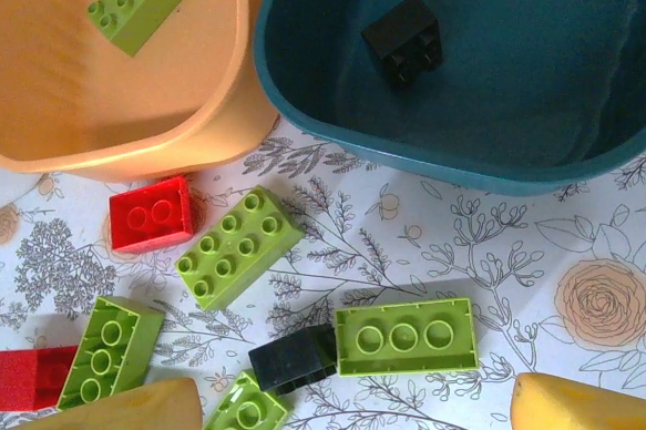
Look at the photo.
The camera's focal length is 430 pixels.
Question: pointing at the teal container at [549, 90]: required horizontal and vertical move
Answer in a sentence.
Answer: Centering the claw on the teal container means moving it 96 mm to the right and 47 mm up.

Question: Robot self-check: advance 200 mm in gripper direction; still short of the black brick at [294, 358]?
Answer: no

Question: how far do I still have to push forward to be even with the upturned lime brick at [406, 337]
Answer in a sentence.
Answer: Depth-wise, along the approach, the upturned lime brick at [406, 337] lies in front of the fingers by 92 mm.

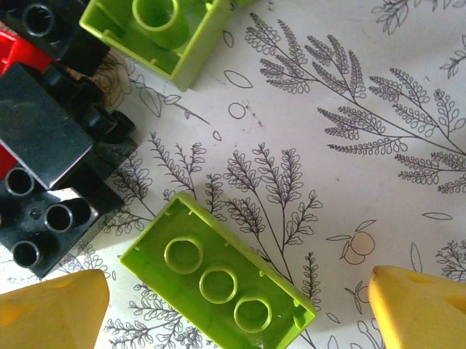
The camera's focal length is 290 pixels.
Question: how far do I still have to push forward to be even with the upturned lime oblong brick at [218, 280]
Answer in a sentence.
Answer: Depth-wise, along the approach, the upturned lime oblong brick at [218, 280] lies in front of the fingers by 9 mm.

